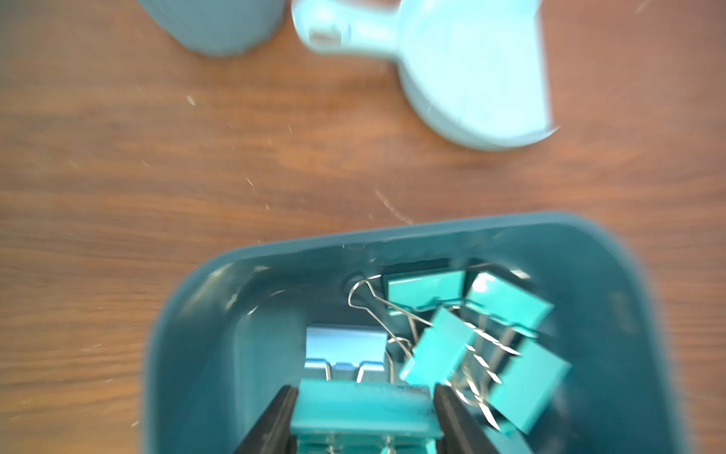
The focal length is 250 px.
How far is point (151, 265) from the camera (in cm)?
17.6
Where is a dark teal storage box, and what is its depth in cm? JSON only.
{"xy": [225, 353], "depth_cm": 15.2}
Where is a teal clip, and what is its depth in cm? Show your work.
Position in the image: (535, 371)
Edges: (505, 417), (548, 351)
Size in the image = sqrt((548 - 505)**2 + (417 - 351)**2) = 79 px
True size ~ 5.1 cm
Depth = focal length * true size / size in the image = 250 * 5.1 / 79 = 16.1 cm
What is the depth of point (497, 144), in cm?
19.9
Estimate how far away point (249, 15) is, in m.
0.176
